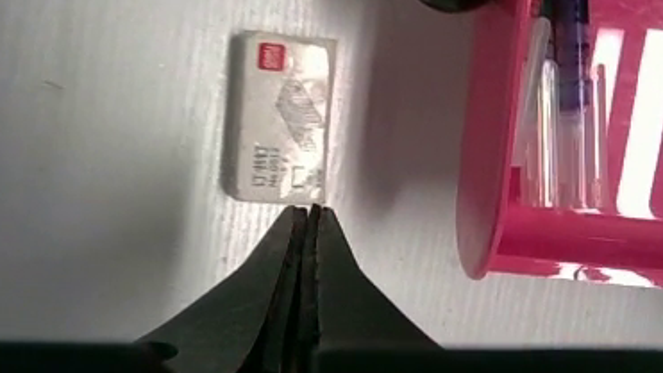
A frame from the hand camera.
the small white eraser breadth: 1.2 in
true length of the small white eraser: 2.1 in
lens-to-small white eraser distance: 8.7 in
